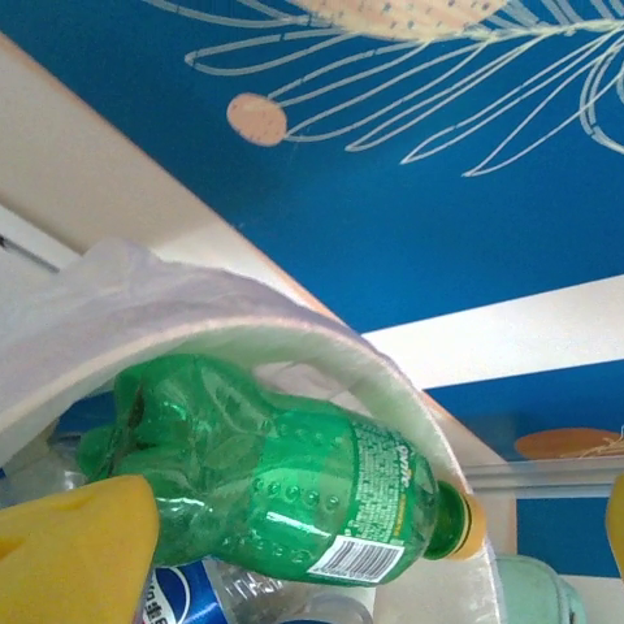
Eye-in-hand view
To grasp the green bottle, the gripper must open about 5 cm.
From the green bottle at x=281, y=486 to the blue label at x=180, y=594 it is 9 cm.
